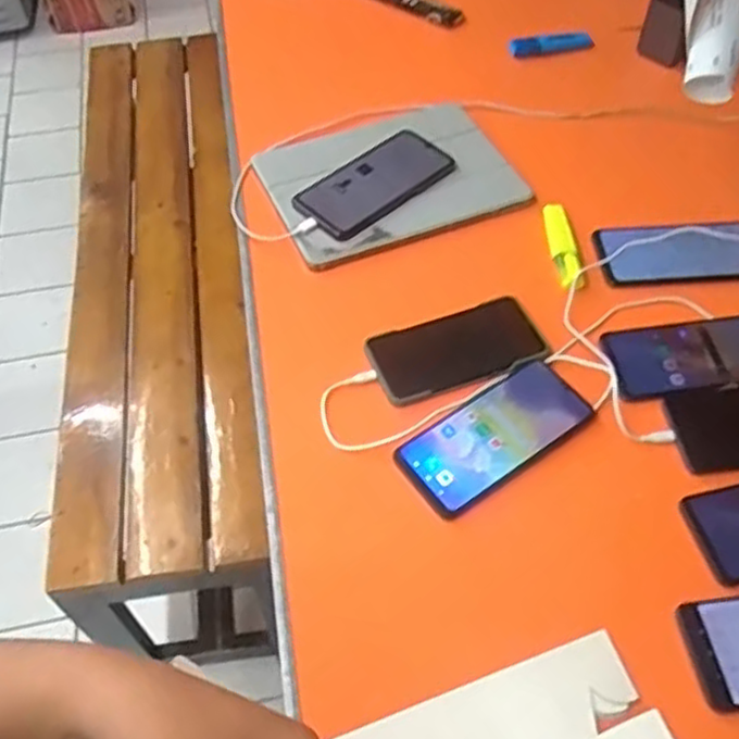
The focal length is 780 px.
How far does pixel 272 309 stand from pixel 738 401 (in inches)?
16.65

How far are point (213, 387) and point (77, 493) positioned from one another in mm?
228

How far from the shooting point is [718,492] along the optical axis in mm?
620

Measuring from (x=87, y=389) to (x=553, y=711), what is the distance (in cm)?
83.3

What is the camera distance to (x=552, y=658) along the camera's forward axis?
0.540m

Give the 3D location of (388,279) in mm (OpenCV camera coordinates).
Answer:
(18, -86, 746)

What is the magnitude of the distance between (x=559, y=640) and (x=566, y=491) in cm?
11.8

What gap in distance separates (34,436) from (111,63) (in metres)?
0.750

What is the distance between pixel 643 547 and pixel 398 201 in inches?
16.18

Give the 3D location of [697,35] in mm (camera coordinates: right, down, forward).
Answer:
(248, -253, 593)

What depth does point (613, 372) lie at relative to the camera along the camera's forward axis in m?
0.682

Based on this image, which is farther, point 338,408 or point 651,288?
point 651,288

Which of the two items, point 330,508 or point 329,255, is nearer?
point 330,508

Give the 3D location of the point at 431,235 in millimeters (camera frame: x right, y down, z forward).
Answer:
(62, -134, 780)

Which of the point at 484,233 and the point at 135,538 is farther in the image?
the point at 135,538

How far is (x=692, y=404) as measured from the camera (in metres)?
0.667

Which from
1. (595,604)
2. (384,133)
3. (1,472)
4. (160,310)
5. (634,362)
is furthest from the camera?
(1,472)

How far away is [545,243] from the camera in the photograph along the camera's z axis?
0.772 m

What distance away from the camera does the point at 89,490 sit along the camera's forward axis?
1004 mm

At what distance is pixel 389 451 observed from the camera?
638 millimetres

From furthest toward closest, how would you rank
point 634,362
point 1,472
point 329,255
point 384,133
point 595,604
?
point 1,472 > point 384,133 > point 329,255 > point 634,362 > point 595,604

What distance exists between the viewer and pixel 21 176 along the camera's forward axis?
6.880 feet

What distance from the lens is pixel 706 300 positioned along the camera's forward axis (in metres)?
0.735
